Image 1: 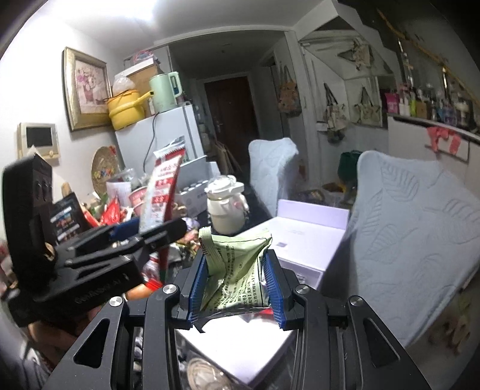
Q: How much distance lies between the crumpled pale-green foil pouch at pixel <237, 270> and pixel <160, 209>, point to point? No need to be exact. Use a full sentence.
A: The distance separating the crumpled pale-green foil pouch at pixel <237, 270> and pixel <160, 209> is roughly 3 inches.
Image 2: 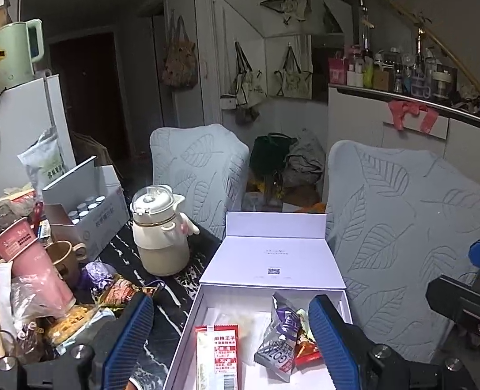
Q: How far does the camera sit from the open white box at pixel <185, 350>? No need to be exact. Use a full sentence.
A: The camera depth at the open white box at pixel <185, 350> is 12 inches.
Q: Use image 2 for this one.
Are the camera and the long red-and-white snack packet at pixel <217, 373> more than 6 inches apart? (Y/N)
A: Y
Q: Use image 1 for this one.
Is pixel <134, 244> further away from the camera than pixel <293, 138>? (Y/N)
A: N
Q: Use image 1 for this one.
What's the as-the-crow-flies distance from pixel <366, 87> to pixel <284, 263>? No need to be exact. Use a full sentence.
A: Measured point to point, pixel <366, 87> and pixel <284, 263> are 98 inches apart.
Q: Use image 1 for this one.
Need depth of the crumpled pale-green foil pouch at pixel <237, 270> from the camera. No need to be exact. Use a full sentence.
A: The crumpled pale-green foil pouch at pixel <237, 270> lies at roughly 4 inches from the camera.
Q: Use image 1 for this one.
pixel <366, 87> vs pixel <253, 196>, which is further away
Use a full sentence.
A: Seen from the camera, of pixel <366, 87> and pixel <253, 196> the further one is pixel <366, 87>.
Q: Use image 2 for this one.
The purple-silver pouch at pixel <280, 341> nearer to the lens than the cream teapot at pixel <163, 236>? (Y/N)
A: Y
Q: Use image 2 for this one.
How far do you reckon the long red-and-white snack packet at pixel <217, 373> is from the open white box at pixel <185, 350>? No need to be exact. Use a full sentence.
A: The distance of the long red-and-white snack packet at pixel <217, 373> from the open white box at pixel <185, 350> is about 2 inches.
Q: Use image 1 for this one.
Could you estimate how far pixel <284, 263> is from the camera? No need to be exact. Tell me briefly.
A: The camera sees pixel <284, 263> at a depth of 13 inches.
